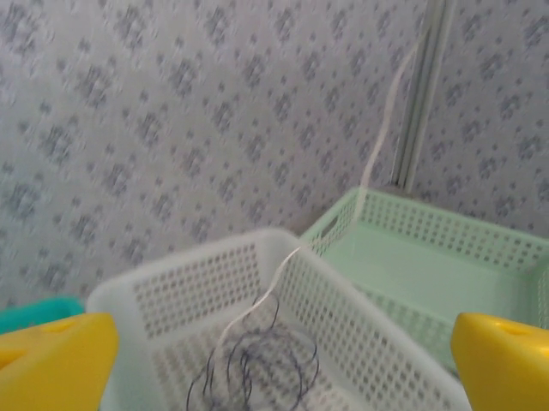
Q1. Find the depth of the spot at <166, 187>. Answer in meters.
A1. 0.530 m

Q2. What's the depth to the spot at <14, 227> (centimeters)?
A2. 43.1 cm

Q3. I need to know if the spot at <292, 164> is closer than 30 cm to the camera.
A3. Nope

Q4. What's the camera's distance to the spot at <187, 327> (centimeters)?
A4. 44.6 cm

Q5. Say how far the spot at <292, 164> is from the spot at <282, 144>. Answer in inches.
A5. 2.2 in

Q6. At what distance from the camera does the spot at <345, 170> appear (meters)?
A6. 0.761 m

